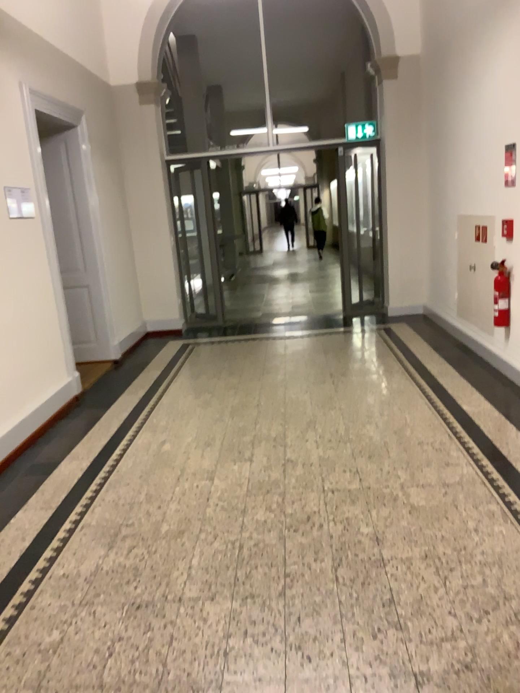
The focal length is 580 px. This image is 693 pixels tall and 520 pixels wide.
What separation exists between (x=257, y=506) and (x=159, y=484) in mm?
627

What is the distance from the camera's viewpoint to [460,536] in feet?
8.12

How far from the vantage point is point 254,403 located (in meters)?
4.51

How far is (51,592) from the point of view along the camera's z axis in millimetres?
2354

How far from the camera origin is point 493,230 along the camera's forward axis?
15.8 ft

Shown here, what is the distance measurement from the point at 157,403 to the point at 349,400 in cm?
151

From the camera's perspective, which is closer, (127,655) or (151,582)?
(127,655)

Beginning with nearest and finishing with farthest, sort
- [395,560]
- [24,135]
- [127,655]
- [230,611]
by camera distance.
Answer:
[127,655] < [230,611] < [395,560] < [24,135]

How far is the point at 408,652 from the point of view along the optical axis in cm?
187

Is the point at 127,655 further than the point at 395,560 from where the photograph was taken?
No

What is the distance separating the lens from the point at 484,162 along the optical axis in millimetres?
4723

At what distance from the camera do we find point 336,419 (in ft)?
13.2

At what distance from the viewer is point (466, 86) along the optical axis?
4.88 meters

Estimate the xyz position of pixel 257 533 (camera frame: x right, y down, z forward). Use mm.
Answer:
(-7, 893, 2668)

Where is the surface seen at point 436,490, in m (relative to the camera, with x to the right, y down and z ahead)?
(0.88, 0.75, 2.88)

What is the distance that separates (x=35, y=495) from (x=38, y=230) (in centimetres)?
202

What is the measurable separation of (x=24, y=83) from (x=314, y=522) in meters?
3.81

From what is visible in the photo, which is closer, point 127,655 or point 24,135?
point 127,655

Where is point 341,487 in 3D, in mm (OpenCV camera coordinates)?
(426, 767, 3004)

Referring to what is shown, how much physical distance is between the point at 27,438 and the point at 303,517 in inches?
87.5

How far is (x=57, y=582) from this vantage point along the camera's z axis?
95.4 inches

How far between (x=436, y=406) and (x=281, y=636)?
2477 mm

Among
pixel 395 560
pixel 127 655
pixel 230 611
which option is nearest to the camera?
pixel 127 655
